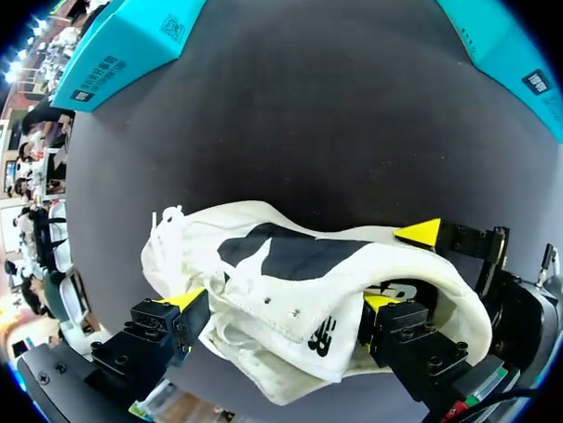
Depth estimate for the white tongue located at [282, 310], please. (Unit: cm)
7.5cm
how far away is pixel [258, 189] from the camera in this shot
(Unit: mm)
181mm
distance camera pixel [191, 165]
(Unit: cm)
19.7cm
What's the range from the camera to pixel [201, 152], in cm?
19.2cm
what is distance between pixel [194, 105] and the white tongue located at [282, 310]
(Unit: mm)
226mm
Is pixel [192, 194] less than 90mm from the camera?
no
